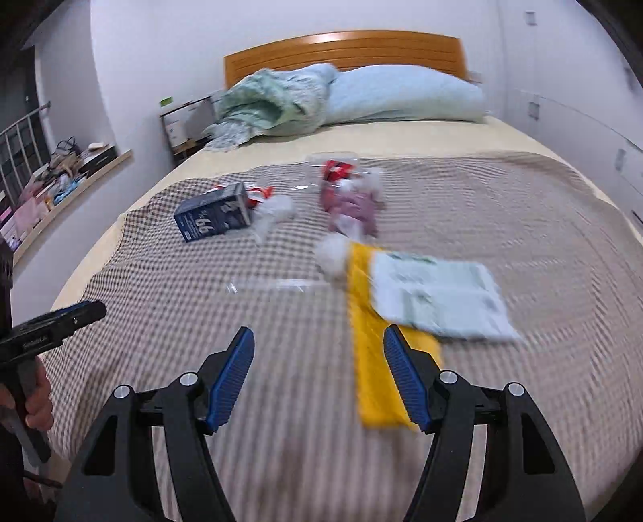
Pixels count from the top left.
depth order the green crumpled blanket at column 273, row 100 vs the pale plastic bag at column 437, row 297 - farther ... the green crumpled blanket
depth order the yellow packet at column 373, row 353 vs the blue pillow at column 406, row 94 - farther ... the blue pillow
depth order the point at column 332, row 295 vs the point at column 300, row 345 - farther ... the point at column 332, row 295
depth order the point at column 296, row 109 vs the dark blue carton at column 214, row 217 - farther ... the point at column 296, row 109
depth order the point at column 465, row 308 vs the point at column 183, row 264 - farther ... the point at column 183, row 264
